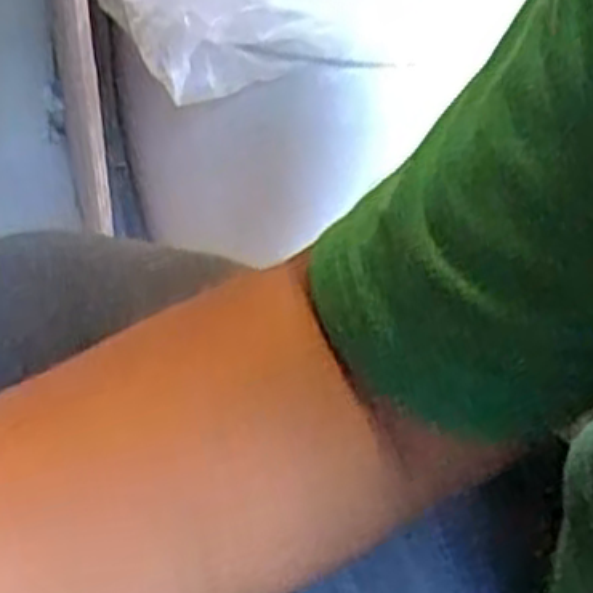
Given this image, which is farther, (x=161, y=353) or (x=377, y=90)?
(x=377, y=90)

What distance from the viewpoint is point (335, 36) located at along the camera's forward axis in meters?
0.858

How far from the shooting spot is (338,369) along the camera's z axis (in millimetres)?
341

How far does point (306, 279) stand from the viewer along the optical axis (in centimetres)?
35.7

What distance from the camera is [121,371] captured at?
34.1cm

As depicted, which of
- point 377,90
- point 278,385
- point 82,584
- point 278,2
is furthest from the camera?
point 377,90

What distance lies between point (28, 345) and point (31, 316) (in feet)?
0.053

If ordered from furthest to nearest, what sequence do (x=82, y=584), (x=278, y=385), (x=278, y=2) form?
(x=278, y=2), (x=278, y=385), (x=82, y=584)

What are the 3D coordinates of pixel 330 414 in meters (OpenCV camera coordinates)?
(0.010, 0.035, 0.339)

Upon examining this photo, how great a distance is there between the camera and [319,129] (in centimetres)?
94.2

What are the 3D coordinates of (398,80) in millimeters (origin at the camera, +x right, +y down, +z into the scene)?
(83, -175, 927)

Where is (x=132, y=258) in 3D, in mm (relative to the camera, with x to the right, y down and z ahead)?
(-85, -19, 589)

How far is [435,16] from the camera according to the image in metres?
0.921

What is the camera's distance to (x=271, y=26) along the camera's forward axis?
0.830m

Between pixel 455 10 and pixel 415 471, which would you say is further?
pixel 455 10

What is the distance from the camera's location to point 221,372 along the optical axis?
34.2cm

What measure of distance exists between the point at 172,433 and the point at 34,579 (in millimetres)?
58

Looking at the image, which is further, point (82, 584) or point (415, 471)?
point (415, 471)

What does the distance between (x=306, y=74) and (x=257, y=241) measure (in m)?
0.205

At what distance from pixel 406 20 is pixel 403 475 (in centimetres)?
62.0

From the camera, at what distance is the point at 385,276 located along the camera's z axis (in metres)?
0.326

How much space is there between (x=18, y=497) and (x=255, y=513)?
2.67 inches

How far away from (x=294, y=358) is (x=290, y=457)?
3.0 centimetres
